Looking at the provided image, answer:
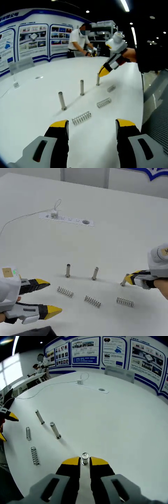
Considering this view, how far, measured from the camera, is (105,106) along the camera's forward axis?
221 mm

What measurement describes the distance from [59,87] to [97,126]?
0.244 metres

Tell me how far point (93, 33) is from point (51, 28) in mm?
1942

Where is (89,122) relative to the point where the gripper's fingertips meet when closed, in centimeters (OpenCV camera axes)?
(0.0, 3.5, 5.7)

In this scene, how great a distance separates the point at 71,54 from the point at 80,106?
1.576 metres

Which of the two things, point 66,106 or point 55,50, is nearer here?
point 66,106

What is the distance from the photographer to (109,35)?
2761 mm

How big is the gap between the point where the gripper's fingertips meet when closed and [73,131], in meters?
0.071

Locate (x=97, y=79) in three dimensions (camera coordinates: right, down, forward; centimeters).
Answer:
(6.3, -2.2, 33.5)

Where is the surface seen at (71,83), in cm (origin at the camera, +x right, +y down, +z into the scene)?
(-6.3, -0.3, 37.1)

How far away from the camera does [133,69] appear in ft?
2.308

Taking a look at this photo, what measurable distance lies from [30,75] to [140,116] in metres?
0.779

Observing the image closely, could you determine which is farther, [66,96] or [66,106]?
[66,96]

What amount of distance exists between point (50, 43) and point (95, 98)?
2464 mm

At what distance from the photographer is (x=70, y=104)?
23.4 centimetres

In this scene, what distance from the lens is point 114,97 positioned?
10.14 inches

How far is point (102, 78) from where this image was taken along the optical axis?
428 millimetres

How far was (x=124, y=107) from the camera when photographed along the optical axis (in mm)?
209

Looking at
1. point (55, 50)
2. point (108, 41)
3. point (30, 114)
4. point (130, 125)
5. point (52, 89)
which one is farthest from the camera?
point (55, 50)

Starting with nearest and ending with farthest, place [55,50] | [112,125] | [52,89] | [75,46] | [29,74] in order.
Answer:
1. [112,125]
2. [52,89]
3. [29,74]
4. [75,46]
5. [55,50]

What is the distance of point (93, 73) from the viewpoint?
504mm

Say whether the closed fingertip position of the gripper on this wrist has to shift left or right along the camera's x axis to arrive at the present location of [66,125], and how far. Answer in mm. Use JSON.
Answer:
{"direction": "left", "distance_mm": 39}

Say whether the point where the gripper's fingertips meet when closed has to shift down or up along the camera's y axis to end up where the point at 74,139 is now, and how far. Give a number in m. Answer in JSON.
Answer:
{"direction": "down", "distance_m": 0.058}

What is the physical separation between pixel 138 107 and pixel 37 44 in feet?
8.103

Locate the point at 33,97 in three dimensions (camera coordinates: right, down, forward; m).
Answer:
(-0.220, 0.054, 0.260)

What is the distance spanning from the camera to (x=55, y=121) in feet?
0.556

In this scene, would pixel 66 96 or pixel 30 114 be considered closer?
pixel 30 114
